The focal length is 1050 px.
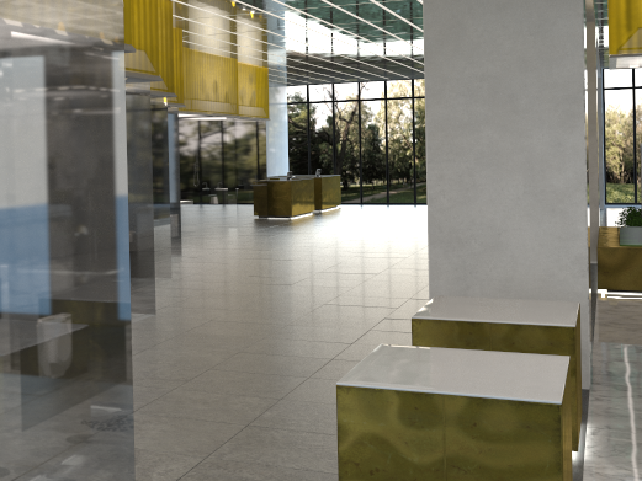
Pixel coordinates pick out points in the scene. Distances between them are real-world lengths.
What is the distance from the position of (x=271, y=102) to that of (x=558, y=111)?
3877cm

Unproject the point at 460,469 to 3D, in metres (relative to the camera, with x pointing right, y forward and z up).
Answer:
(0.78, 7.05, -1.39)

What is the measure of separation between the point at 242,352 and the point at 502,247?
3.57m

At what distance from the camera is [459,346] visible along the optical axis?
10006 millimetres

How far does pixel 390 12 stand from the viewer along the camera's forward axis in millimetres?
26429

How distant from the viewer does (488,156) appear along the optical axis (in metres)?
12.9

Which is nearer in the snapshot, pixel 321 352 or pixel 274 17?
pixel 321 352

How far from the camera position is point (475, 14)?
1276 centimetres

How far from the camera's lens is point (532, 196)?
12800 millimetres

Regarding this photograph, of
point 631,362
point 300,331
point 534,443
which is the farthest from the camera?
point 300,331

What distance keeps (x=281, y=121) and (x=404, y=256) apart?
25897 millimetres

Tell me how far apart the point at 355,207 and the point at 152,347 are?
36.7 m

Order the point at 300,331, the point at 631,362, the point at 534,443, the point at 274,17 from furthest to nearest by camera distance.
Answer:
the point at 274,17 > the point at 300,331 > the point at 631,362 > the point at 534,443

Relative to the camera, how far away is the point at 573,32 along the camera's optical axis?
1256 cm

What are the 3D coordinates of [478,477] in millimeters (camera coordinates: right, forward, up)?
(878, 7034, -1425)

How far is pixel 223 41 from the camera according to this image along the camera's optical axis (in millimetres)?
31047

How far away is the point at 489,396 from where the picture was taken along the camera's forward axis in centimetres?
697

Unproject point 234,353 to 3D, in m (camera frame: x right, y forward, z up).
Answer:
(-1.14, 14.24, -1.49)

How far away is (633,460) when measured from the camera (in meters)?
10.1

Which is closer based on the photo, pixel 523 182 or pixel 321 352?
pixel 523 182

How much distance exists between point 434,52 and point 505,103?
961mm

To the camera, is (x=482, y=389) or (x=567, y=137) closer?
(x=482, y=389)

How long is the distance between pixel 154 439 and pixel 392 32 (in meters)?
22.7
